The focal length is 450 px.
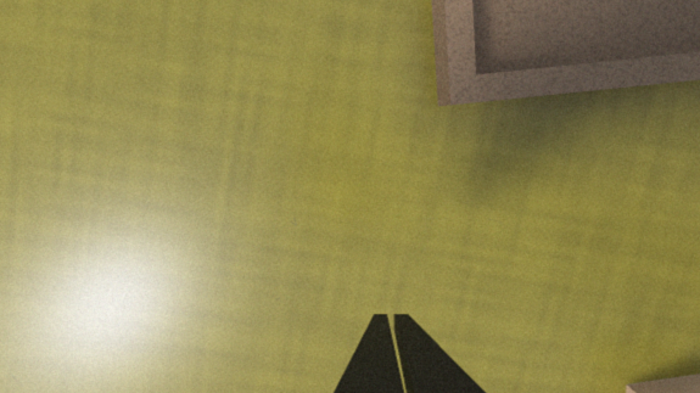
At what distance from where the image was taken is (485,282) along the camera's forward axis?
0.161 meters

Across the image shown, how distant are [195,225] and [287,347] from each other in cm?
5.4

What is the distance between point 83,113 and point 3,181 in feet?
0.119

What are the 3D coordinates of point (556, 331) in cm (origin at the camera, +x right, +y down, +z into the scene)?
(7.4, 4.8, 16.5)

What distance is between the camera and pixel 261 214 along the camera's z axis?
0.501ft

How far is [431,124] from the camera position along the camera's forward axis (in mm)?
150

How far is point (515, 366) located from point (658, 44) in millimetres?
118

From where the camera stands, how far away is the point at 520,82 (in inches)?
5.28

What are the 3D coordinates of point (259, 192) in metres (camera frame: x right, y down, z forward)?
(-0.030, -0.001, 0.151)

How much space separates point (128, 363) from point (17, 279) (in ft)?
0.156

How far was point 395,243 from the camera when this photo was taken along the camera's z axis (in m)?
0.157

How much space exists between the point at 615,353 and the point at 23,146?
0.714 ft

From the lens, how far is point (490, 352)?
165 mm

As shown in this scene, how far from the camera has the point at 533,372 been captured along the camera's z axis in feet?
0.550

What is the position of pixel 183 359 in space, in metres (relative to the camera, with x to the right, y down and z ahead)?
(-0.060, 0.058, 0.160)

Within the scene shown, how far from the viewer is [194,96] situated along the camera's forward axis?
145 mm

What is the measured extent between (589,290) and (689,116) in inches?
2.63

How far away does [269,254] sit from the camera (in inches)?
6.11
